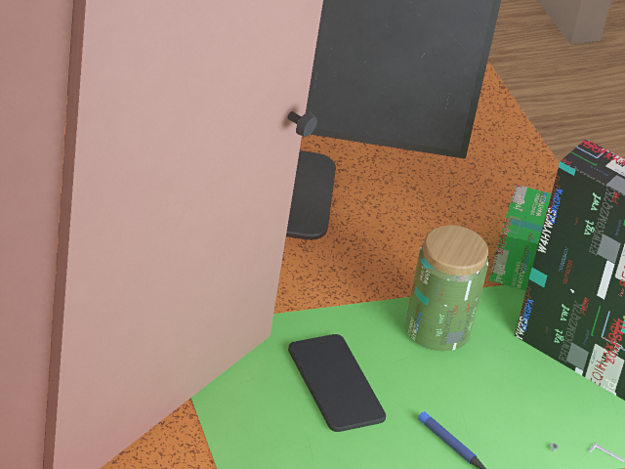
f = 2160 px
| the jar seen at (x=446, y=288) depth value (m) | 2.55 |
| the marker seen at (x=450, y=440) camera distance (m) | 2.50 |
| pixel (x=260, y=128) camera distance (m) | 2.31 |
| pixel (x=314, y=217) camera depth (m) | 2.77 |
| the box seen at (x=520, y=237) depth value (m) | 2.68 |
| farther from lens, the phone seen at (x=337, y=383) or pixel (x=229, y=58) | phone seen at (x=337, y=383) |
